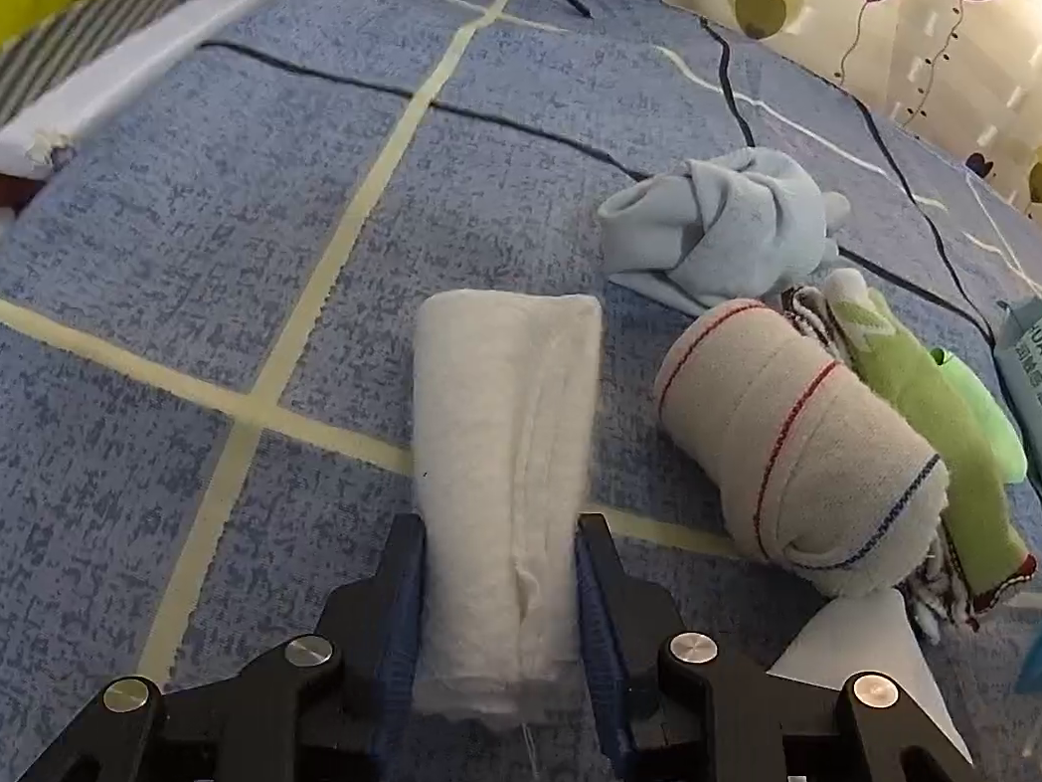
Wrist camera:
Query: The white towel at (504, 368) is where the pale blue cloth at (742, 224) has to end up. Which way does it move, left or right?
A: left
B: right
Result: A: left
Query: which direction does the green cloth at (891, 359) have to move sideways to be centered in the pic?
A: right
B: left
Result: B: left
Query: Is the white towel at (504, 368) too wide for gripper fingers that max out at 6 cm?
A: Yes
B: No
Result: B: No
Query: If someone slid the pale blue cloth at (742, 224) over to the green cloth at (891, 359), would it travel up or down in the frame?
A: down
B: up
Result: A: down
